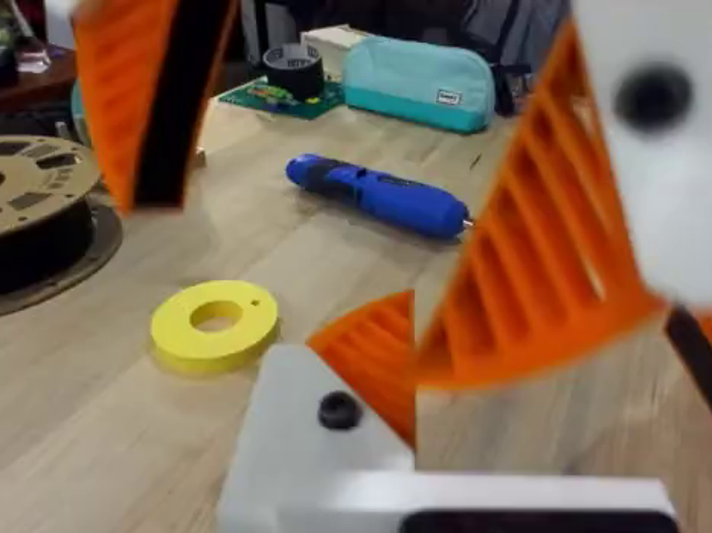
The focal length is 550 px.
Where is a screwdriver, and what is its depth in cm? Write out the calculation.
Pixel: (409, 204)
Edges: (372, 214), (385, 174)
Size in the image = √((385 − 372)² + (214 − 174)²) = 42 px
Actual size ≈ 4.2 cm
Distance = focal length × actual size / size in the image = 550 × 4.2 / 42 = 55.0 cm
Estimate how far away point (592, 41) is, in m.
0.099
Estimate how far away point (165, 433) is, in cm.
33.7
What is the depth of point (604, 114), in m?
0.100
